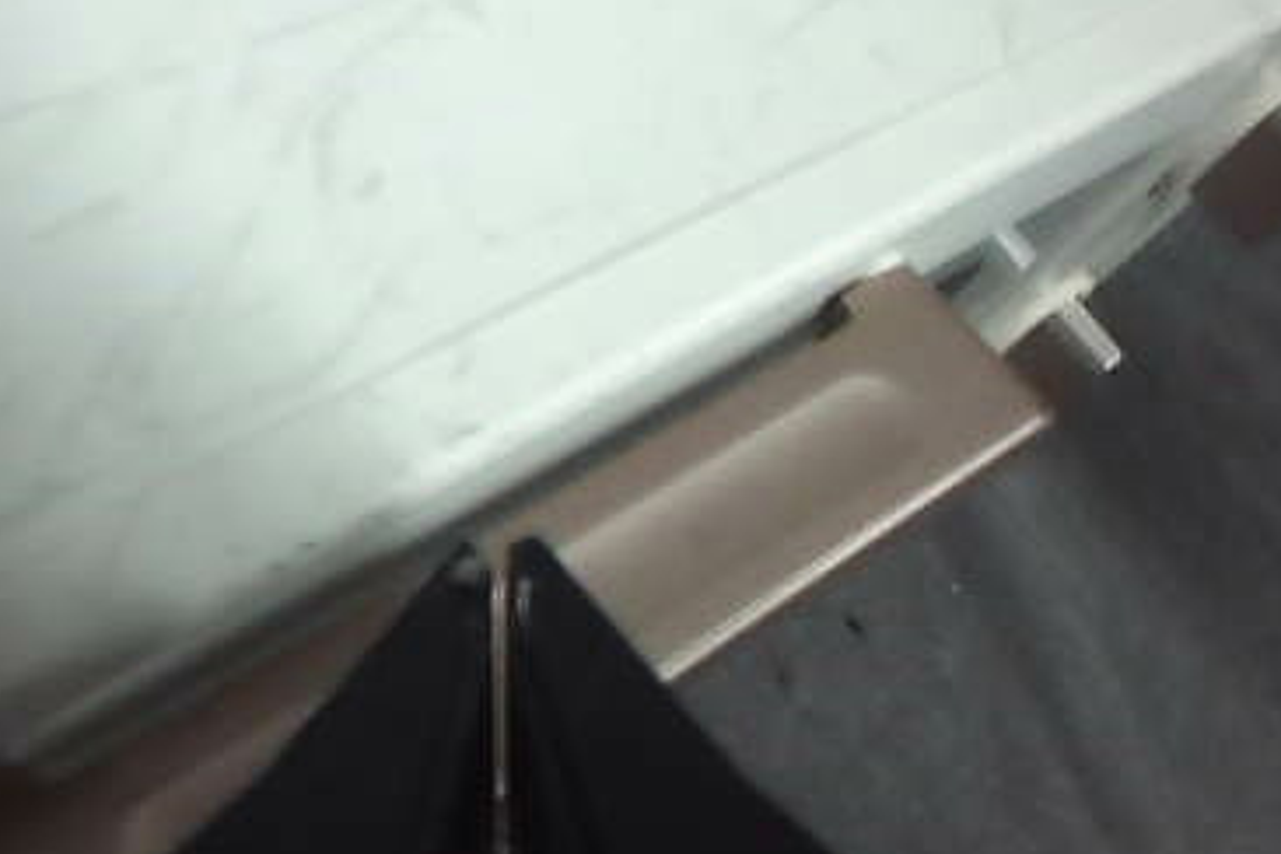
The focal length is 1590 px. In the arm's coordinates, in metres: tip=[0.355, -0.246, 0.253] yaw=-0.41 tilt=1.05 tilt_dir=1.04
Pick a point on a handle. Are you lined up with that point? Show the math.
Handle: at (827, 453)
Going straight down, the gripper lands at: (463, 616)
Error right in the picture ≈ 0.044 m
Error up in the picture ≈ 0.030 m
Picture right, in the arm's axes = (cos(yaw), sin(yaw)) = (cos(-0.41), sin(-0.41)) = (0.917, -0.399)
Picture up, in the arm's axes = (-sin(yaw), cos(yaw)) = (0.399, 0.917)
Move = error right · picture right + error up · picture up = 0.044 · (0.917, -0.399) + 0.030 · (0.399, 0.917) = (0.052, 0.010) m
Target = tip + move = (0.355, -0.246) + (0.052, 0.010) = (0.407, -0.236) m
Length of the move = √(0.052² + 0.010²) = 0.053 m
Lined up (within 0.02 m)? 0.053 ≥ 0.02, so no
